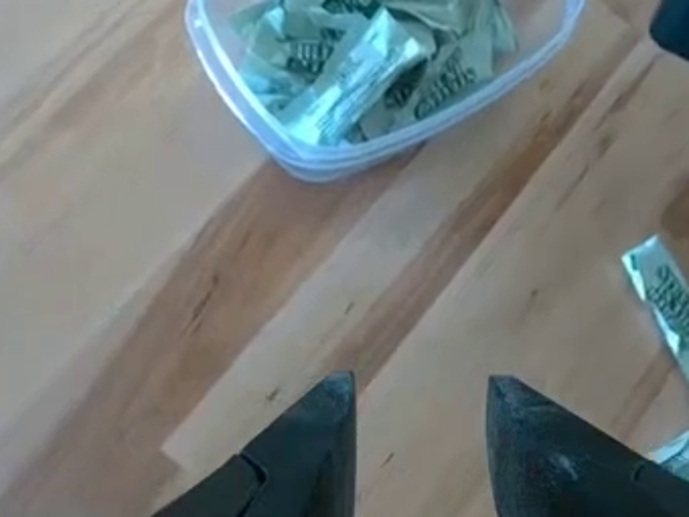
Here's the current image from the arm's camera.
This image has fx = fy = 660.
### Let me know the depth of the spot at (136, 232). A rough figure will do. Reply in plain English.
Somewhere near 25 cm.

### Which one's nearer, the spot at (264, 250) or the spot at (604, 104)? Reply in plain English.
The spot at (264, 250) sits closer.

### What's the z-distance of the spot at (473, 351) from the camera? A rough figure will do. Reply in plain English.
That's 26 cm.

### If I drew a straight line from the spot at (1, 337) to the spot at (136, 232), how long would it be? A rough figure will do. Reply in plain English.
It comes to 6 cm.

